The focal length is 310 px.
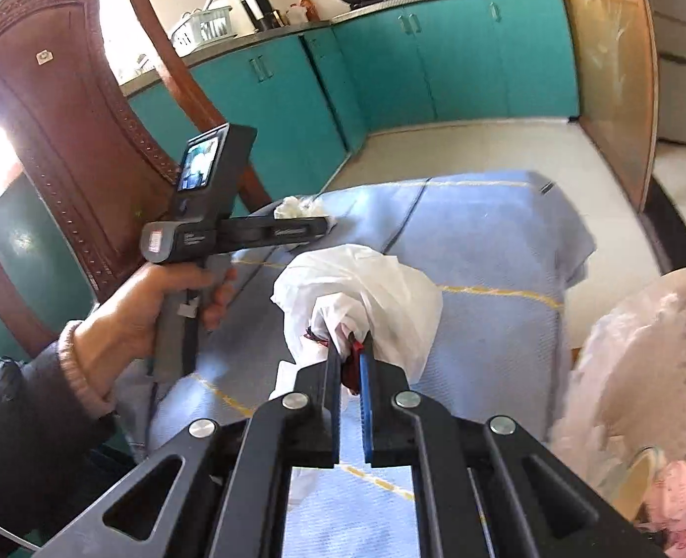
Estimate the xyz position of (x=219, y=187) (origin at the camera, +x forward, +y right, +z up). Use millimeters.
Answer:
(205, -92, 66)

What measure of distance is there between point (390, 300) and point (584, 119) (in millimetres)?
1743

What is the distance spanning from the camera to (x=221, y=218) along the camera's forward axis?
210 mm

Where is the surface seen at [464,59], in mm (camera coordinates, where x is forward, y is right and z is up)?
(1166, 613, 1111)

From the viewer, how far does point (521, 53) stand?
1006 mm

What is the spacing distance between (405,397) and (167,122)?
0.874 metres

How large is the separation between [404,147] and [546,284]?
4.841 feet

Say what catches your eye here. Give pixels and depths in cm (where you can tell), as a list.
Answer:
- bunched white plastic bag (385, 289): 12.7 cm
- carved wooden chair (58, 116)
- cloth (480, 240): 26.1 cm

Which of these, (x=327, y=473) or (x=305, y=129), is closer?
(x=327, y=473)

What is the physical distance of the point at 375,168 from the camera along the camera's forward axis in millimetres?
1413

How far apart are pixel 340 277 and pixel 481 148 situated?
142.7 cm

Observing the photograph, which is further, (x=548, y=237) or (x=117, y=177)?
(x=117, y=177)

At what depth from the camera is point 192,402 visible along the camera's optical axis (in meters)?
0.252

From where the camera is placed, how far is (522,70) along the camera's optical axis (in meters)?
1.075

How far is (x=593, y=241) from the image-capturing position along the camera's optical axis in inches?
12.44

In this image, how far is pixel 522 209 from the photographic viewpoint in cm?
26.3

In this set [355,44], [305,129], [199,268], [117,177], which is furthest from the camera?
[355,44]

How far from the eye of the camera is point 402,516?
134 mm
